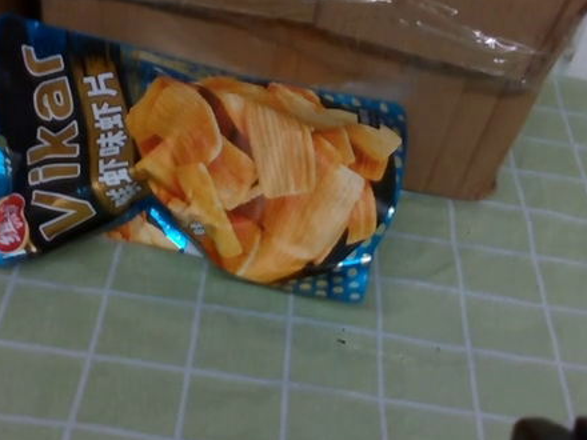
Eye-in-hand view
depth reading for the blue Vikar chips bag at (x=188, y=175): 40.6 centimeters
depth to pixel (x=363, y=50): 44.2 centimeters
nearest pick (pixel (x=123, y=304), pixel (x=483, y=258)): Pixel (x=123, y=304)
